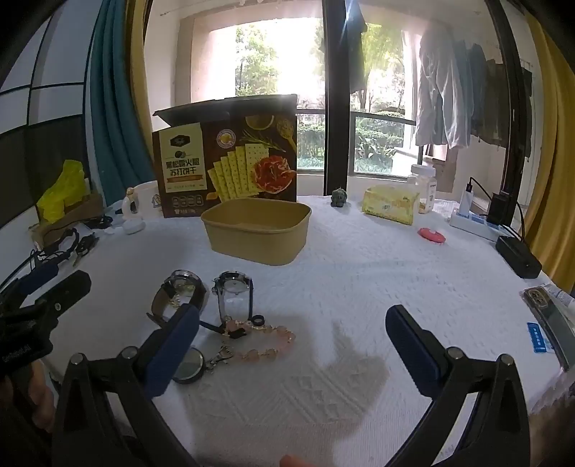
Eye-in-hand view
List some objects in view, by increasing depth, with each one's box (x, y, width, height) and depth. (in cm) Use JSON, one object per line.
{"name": "wristwatch", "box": [147, 270, 62, 57], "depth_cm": 23.4}
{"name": "brown paper bowl", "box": [201, 198, 110, 67], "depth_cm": 27.6}
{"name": "red oval object", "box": [418, 228, 28, 16], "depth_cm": 34.5}
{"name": "yellow tissue pack", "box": [362, 182, 57, 43], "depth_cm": 42.3}
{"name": "cracker box", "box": [153, 111, 144, 106], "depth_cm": 42.4}
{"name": "white plastic bottle", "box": [407, 165, 30, 49], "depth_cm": 43.6}
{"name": "small green figurine", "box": [331, 188, 16, 20], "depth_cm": 51.2}

